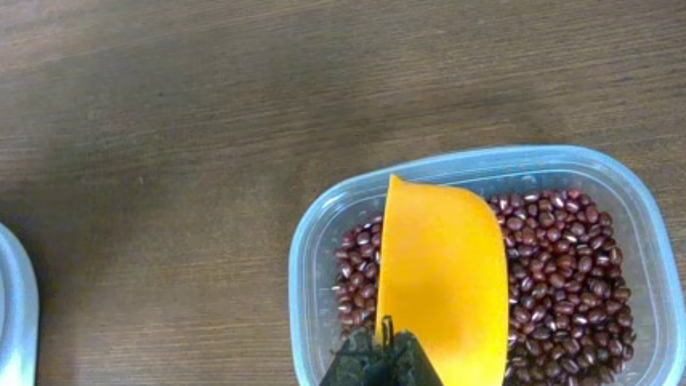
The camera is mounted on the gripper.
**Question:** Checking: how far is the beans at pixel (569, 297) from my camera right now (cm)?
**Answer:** 23.3 cm

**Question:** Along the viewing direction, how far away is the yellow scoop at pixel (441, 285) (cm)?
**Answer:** 11.5 cm

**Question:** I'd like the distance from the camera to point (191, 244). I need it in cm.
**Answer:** 34.2 cm

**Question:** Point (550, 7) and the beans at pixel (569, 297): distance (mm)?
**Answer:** 182 mm

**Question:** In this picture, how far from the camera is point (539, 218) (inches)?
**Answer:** 9.5 in

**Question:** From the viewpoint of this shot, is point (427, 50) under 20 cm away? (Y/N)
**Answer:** N

